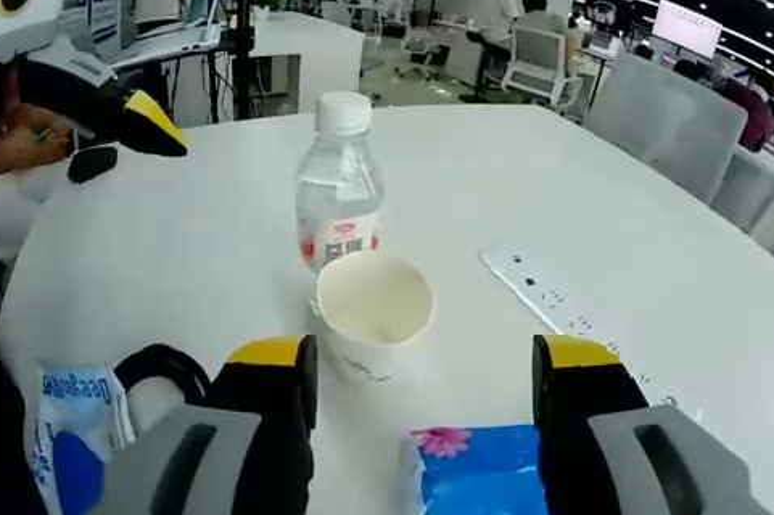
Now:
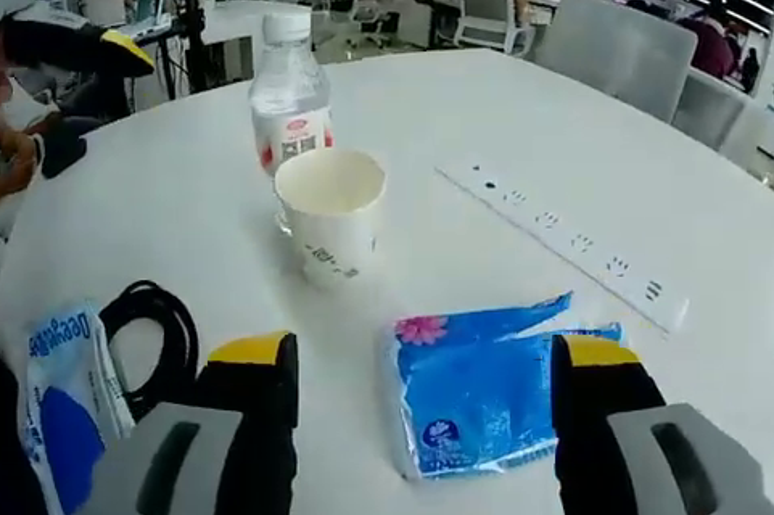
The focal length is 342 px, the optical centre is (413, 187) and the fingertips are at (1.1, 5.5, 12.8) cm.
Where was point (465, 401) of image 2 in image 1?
out of view
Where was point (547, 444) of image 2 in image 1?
out of view
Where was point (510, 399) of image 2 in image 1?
[515, 513]
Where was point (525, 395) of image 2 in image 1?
[529, 509]
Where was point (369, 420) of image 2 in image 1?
out of view
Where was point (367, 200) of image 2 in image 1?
[412, 332]
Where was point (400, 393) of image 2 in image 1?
[419, 512]
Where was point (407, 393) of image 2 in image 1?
[426, 512]
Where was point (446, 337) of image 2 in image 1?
[467, 451]
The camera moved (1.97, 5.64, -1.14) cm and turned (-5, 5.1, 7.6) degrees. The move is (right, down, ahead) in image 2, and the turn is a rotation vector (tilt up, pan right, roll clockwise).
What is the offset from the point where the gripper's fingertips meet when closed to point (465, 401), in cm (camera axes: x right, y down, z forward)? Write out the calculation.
In image 1: out of view, so can't triangulate
Depth by eye ≈ 15.8 cm
Right of the camera ≈ 2.8 cm
Down from the camera ≈ 11.6 cm
Offset = (right, down, depth) − fingertips = (2.8, 11.6, 15.8) − (1.1, 5.5, 12.8) = (1.7, 6.1, 3.0) cm
Between the fingers? no
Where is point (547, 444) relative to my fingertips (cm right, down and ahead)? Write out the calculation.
In image 1: out of view, so can't triangulate
Depth by eye ≈ 14.0 cm
Right of the camera ≈ 7.5 cm
Down from the camera ≈ 14.4 cm
Offset = (right, down, depth) − fingertips = (7.5, 14.4, 14.0) − (1.1, 5.5, 12.8) = (6.4, 8.9, 1.2) cm
Between the fingers? no
